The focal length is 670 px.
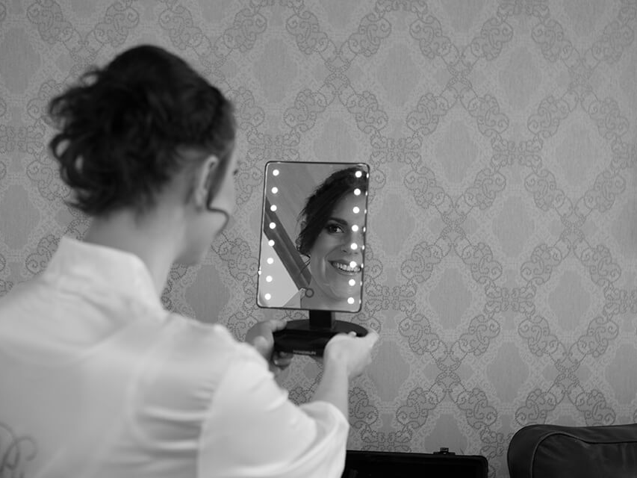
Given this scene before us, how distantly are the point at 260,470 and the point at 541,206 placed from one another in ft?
4.09

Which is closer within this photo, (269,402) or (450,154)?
(269,402)

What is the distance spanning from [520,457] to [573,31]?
108 centimetres

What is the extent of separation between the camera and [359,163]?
141 centimetres

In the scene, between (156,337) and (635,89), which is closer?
(156,337)

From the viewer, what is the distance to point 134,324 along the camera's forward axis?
75 cm

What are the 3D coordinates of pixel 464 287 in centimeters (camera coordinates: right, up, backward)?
(38, -13, -176)

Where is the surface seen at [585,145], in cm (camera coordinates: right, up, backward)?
(70, 25, -178)

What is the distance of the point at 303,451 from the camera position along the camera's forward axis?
32.6 inches

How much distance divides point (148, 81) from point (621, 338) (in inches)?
58.8

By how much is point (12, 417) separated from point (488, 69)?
143 centimetres

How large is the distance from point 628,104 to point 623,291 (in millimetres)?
492

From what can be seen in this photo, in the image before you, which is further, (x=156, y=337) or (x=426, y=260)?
(x=426, y=260)

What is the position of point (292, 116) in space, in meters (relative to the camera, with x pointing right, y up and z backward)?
(-0.07, 0.32, -1.75)

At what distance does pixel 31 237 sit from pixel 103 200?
3.48 ft

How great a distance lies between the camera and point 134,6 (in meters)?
1.74

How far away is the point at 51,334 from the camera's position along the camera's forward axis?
747 millimetres

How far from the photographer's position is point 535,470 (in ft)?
4.77

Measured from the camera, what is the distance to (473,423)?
69.8 inches

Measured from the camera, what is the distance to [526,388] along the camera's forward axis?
1.78 m

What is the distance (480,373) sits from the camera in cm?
177
